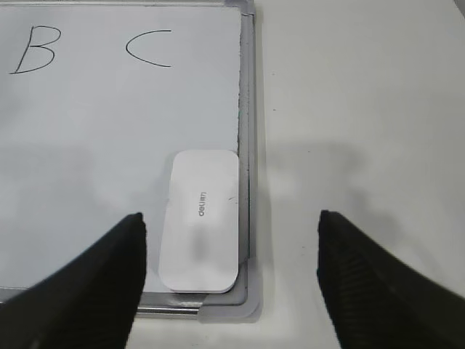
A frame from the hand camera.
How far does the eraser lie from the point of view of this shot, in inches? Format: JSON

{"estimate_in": 11.6}

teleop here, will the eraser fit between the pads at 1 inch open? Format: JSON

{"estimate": false}

